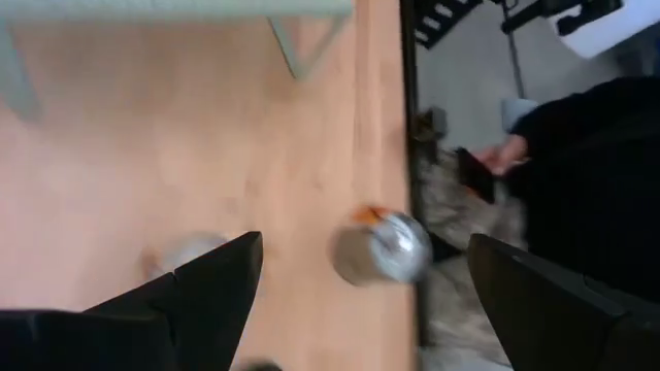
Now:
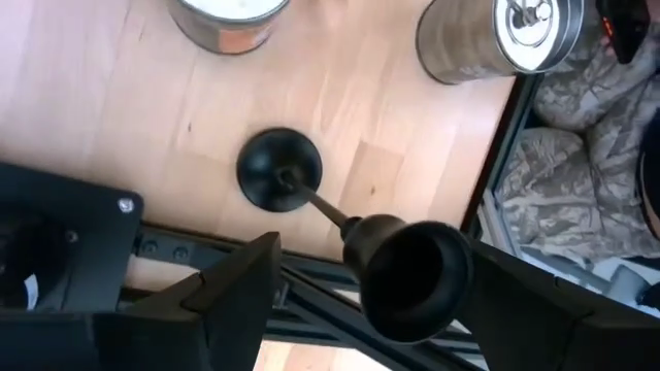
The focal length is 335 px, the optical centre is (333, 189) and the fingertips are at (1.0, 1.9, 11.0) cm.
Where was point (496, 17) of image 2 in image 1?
[374, 254]
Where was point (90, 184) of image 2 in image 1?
out of view
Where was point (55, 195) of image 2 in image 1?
out of view
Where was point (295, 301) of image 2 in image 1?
out of view
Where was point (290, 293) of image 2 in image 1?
out of view
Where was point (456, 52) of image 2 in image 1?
[359, 272]
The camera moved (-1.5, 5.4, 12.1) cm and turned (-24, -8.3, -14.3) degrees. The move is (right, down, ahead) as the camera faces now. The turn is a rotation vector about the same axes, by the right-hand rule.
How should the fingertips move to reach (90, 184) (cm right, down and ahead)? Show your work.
Match in image 1: out of view, so can't triangulate
Depth by eye: about 21.7 cm
Right of the camera: about -15.9 cm
Down from the camera: about -0.3 cm
From the fingertips = (right, down, depth) - fingertips = (-15.9, -0.3, 21.7) - (1.0, 1.9, 11.0) = (-16.9, -2.2, 10.7) cm
Between the fingers? no
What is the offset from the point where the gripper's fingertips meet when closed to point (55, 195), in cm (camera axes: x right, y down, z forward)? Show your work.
Match in image 1: out of view, so can't triangulate
Depth by eye: about 21.2 cm
Right of the camera: about -17.8 cm
Down from the camera: about 0.4 cm
From the fingertips = (right, down, depth) - fingertips = (-17.8, 0.4, 21.2) - (1.0, 1.9, 11.0) = (-18.8, -1.5, 10.2) cm
Between the fingers? no
